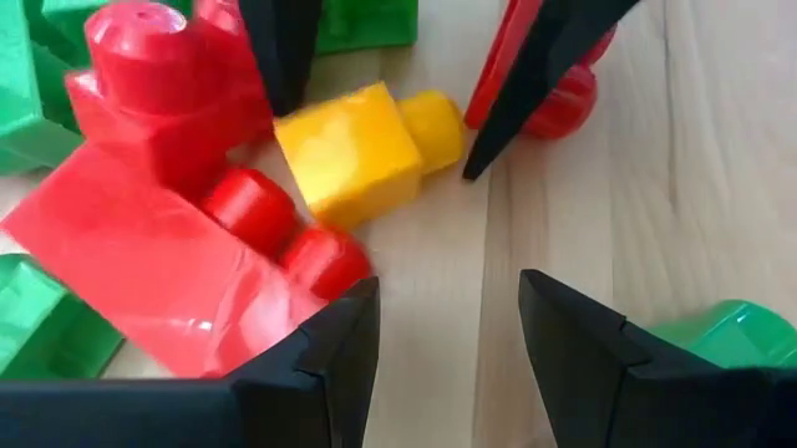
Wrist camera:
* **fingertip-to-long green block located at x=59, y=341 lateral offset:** Left 11.3 centimeters
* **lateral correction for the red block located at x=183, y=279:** Left
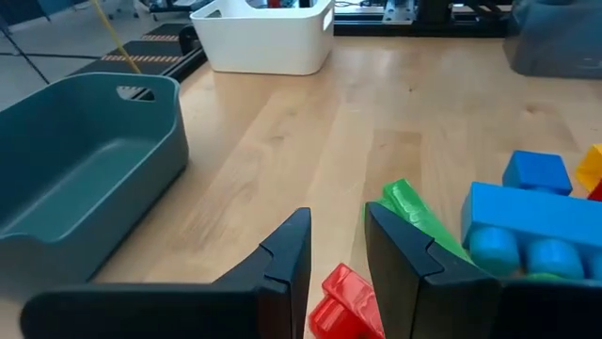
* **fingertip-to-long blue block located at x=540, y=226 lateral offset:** Right 13.5 centimeters
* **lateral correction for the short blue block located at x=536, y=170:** Right
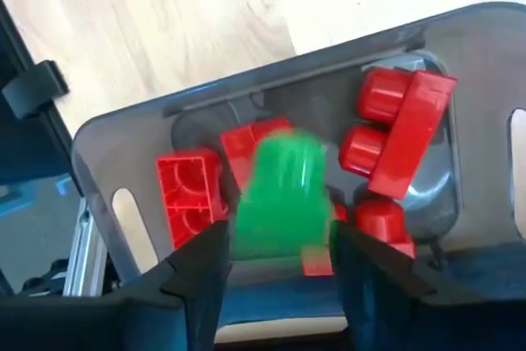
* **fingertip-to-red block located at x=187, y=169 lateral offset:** Left 5.1 centimeters
